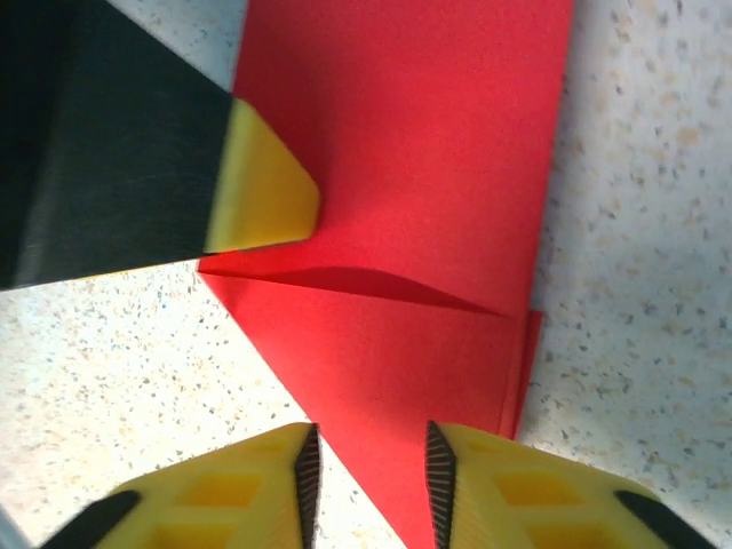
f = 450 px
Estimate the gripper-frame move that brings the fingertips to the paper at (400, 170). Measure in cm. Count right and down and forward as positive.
(1, -4, 7)
